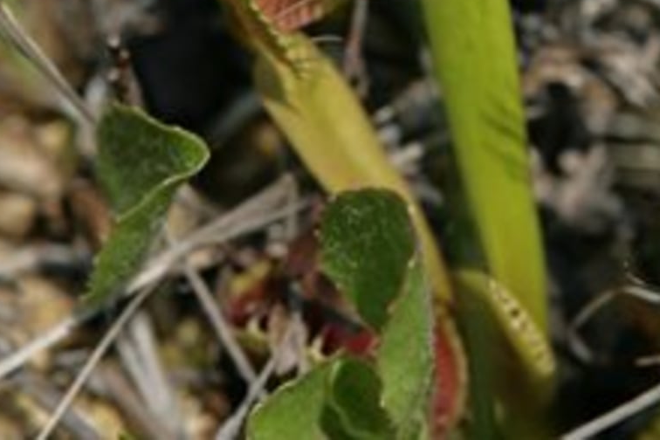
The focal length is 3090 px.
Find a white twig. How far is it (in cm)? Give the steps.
Position in the image: (218, 324)
Endpoints: (185, 263), (251, 382)
Span in pixels = √((251 − 185)² + (382 − 263)²) = 136 px
True span ≈ 1.2 cm
Distance from the camera = focal length × true span ÷ span in pixels = 3090 × 1.2 ÷ 136 = 27.3 cm
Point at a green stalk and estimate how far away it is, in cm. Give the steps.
Position in the image: (336, 136)
Endpoints: (263, 48), (451, 299)
Span in pixels = √((451 − 263)² + (299 − 48)²) = 314 px
True span ≈ 2.7 cm
Distance from the camera = focal length × true span ÷ span in pixels = 3090 × 2.7 ÷ 314 = 26.6 cm
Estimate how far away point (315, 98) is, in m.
0.260
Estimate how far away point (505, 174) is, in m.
0.259
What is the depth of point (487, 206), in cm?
26.0
